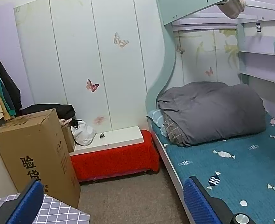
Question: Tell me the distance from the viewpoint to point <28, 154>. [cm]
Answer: 121 cm.

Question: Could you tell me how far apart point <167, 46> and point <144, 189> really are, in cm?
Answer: 134 cm.

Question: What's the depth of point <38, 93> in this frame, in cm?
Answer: 178 cm.

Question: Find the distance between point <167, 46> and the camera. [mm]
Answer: 1825 mm.

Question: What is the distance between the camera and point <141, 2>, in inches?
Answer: 67 in.

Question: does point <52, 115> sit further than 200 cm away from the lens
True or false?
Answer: False.

